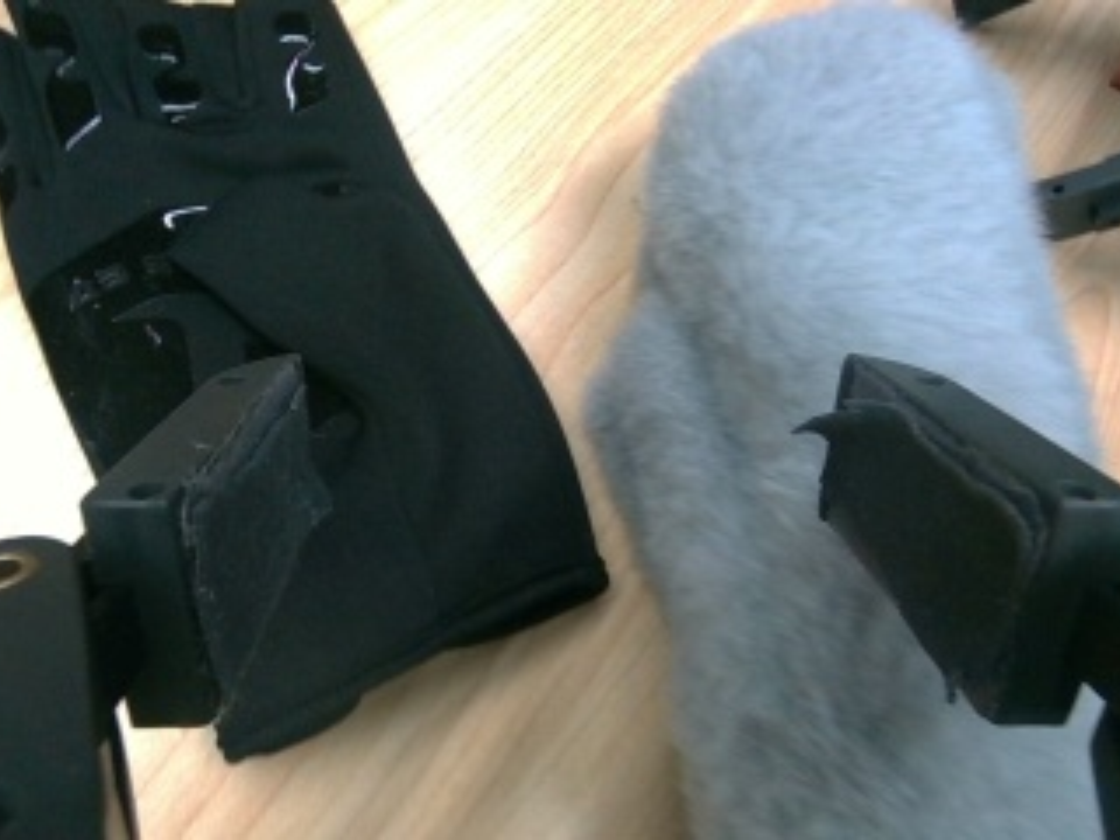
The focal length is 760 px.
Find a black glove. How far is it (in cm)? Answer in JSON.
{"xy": [225, 232], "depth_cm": 17.7}
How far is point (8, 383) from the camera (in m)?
0.17
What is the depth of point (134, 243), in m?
0.17
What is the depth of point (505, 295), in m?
0.20
